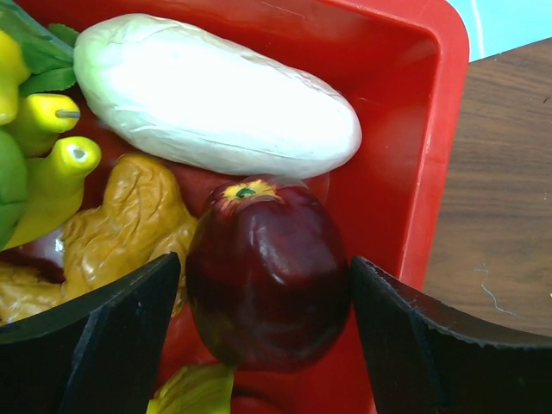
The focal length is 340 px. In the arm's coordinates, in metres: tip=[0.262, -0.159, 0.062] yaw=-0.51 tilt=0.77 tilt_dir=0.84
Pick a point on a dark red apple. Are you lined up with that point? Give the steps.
Dark red apple: at (267, 276)
Where the gripper would land, going straight down: (263, 265)
Error right in the picture ≈ -0.004 m
Error up in the picture ≈ 0.006 m (measured in the arm's xy plane; from this camera angle, the point appears below the landing spot)
Picture right, in the arm's axes = (cos(yaw), sin(yaw)) = (cos(-0.51), sin(-0.51)) = (0.873, -0.488)
Picture up, in the arm's axes = (-sin(yaw), cos(yaw)) = (0.488, 0.873)
Move = error right × picture right + error up × picture up = -0.004 × (0.873, -0.488) + 0.006 × (0.488, 0.873) = (-0.001, 0.007) m
New position = tip + move = (0.262, -0.159) + (-0.001, 0.007) = (0.261, -0.152) m
Distance to move = √((-0.001)² + 0.007²) = 0.007 m
Lined up (within 0.02 m)? 0.007 < 0.02, so yes
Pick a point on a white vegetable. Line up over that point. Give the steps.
White vegetable: at (216, 95)
Where the gripper would land, going straight down: (263, 265)
Error right in the picture ≈ -0.021 m
Error up in the picture ≈ 0.070 m
Picture right, in the arm's axes = (cos(yaw), sin(yaw)) = (cos(-0.51), sin(-0.51)) = (0.873, -0.488)
Picture up, in the arm's axes = (-sin(yaw), cos(yaw)) = (0.488, 0.873)
Move = error right × picture right + error up × picture up = -0.021 × (0.873, -0.488) + 0.070 × (0.488, 0.873) = (0.016, 0.071) m
New position = tip + move = (0.262, -0.159) + (0.016, 0.071) = (0.278, -0.088) m
Distance to move = √(0.016² + 0.071²) = 0.073 m
Lined up before moving (within 0.02 m)? 0.073 ≥ 0.02, so no
